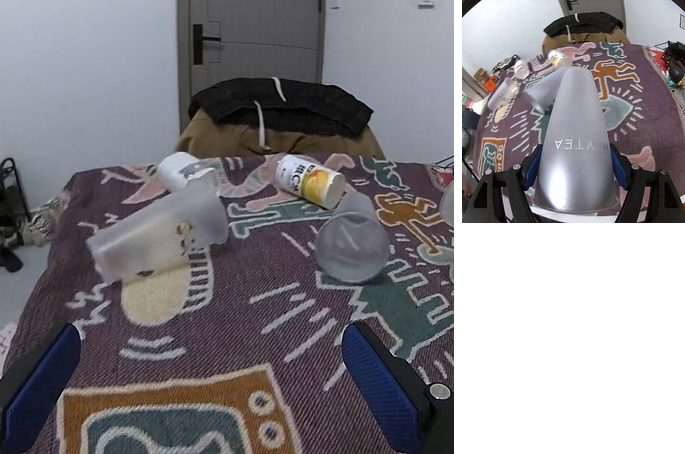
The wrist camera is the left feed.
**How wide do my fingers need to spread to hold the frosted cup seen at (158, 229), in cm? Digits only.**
7.7

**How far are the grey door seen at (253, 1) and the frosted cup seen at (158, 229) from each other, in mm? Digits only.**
1698

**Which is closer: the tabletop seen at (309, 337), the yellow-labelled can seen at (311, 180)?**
tabletop

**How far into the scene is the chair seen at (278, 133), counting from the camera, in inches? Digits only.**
31.1

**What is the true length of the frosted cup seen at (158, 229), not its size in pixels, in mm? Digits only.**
159

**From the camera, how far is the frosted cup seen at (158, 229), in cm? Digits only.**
34.0

